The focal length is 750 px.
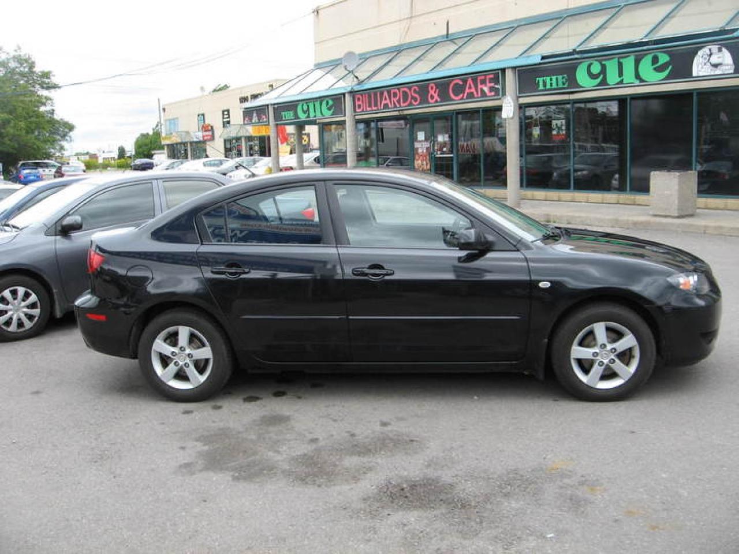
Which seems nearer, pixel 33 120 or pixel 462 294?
pixel 462 294

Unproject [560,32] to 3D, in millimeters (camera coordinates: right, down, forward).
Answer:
(4680, -5979, 18219)

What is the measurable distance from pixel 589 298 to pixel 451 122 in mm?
18337

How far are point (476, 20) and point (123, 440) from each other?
19615mm

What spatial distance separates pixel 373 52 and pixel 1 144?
146ft

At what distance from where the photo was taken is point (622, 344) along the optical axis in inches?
197

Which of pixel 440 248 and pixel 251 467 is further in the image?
pixel 440 248

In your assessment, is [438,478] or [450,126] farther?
[450,126]

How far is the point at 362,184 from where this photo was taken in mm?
5301

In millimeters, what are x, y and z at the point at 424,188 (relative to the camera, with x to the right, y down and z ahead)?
(383, -619, 5234)

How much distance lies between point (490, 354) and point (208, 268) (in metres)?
2.07

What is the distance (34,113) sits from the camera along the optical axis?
61.7 meters

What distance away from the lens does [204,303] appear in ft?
17.3

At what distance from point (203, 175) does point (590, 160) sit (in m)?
13.0

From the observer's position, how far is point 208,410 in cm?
529

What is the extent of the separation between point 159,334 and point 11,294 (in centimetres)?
298

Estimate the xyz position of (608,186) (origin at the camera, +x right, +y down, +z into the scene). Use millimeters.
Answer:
(5963, -2257, 18609)

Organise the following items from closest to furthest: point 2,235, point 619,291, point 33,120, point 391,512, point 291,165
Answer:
point 391,512
point 619,291
point 2,235
point 291,165
point 33,120

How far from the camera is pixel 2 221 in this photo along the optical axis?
27.9 feet

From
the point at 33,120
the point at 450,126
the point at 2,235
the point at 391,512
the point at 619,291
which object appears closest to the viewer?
the point at 391,512

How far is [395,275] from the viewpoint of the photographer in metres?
5.09

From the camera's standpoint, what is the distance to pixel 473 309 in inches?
199

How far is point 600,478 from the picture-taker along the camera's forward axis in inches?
157
